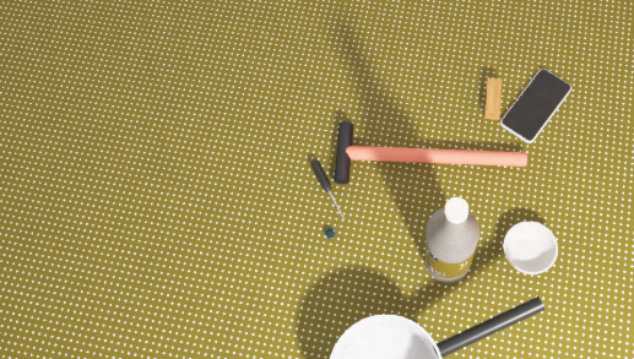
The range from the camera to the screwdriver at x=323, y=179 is 1.22m.
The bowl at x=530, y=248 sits 1.14m from the camera.
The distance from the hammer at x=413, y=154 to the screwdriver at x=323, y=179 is 0.16m.
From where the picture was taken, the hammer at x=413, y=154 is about 1.20m away.
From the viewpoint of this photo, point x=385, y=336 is 1.13m away.
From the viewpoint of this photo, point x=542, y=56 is 1.26m away.
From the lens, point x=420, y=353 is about 1.12m away.
